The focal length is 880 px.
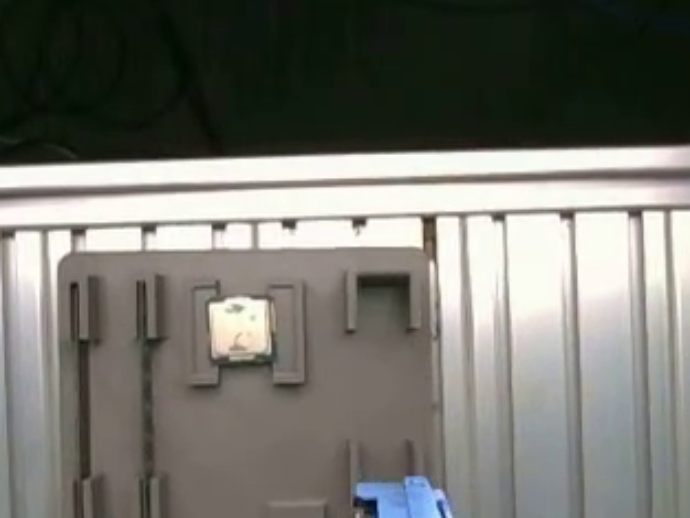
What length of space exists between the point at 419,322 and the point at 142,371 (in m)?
0.153

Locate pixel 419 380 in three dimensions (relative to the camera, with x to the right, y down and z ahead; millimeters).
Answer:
(42, 68, 483)

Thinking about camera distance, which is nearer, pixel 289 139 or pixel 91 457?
pixel 91 457

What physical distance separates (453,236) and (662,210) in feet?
0.403

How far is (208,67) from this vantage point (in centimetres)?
135.1

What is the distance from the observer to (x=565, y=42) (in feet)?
4.492

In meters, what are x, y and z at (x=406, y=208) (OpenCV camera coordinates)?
(0.035, -0.028, 0.501)

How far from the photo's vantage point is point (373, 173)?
503 millimetres

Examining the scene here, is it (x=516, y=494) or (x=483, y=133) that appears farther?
(x=483, y=133)

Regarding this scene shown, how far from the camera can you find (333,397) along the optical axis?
47.9 centimetres

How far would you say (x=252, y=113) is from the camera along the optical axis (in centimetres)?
134.4

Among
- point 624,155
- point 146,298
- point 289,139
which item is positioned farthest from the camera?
point 289,139

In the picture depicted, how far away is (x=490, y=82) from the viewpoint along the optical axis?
4.461ft

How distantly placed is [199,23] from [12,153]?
34.1cm

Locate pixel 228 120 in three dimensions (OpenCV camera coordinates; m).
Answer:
(-0.175, -0.205, 1.343)

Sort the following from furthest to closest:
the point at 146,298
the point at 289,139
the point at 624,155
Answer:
1. the point at 289,139
2. the point at 624,155
3. the point at 146,298

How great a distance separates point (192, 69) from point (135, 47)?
3.61 inches

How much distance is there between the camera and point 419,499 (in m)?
0.218

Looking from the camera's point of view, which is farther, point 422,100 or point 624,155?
point 422,100

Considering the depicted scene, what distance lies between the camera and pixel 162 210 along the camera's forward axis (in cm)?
49.9

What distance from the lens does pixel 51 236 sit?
497 millimetres

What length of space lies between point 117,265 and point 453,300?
0.615 ft

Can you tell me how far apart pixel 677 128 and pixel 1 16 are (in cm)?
104.1
